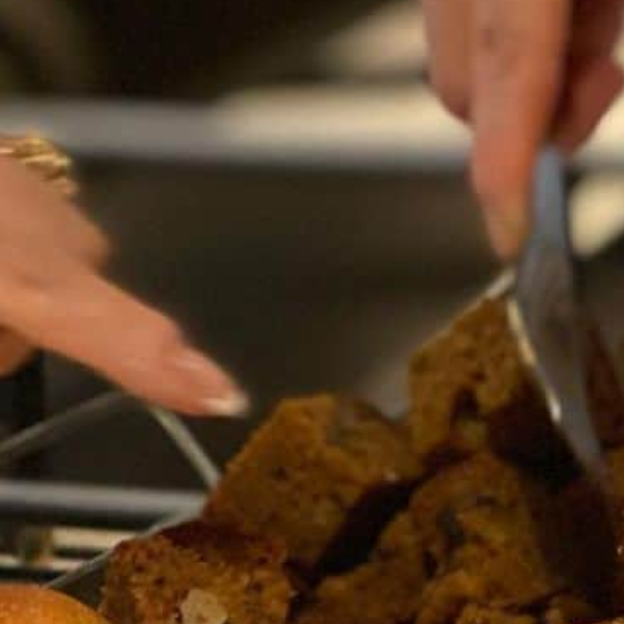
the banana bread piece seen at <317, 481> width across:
46 millimetres
